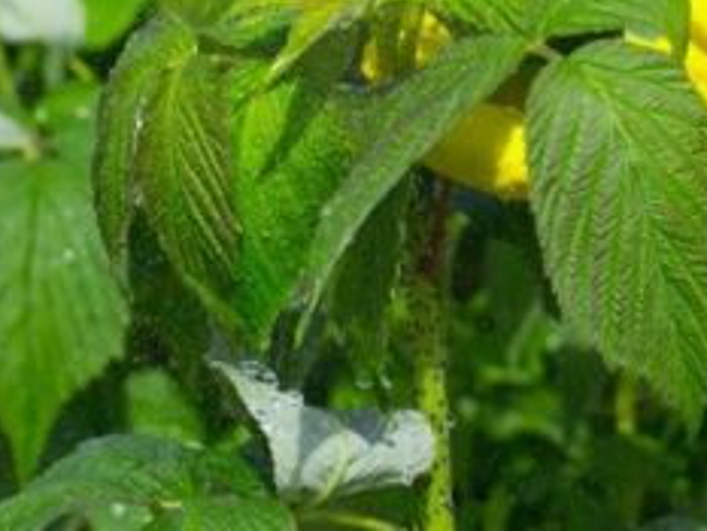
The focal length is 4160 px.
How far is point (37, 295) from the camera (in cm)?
130.6
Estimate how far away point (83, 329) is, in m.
1.304
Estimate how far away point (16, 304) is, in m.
1.307
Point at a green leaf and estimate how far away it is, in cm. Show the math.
Location: (629, 213)
Opposite edges: (596, 43), (675, 405)
Size in pixels = sqrt((675 - 596)**2 + (405 - 43)**2) = 371 px
Real size ~ 9.5 cm
Distance from the camera = focal length * real size / size in pixels = 4160 * 9.5 / 371 = 106.5 cm
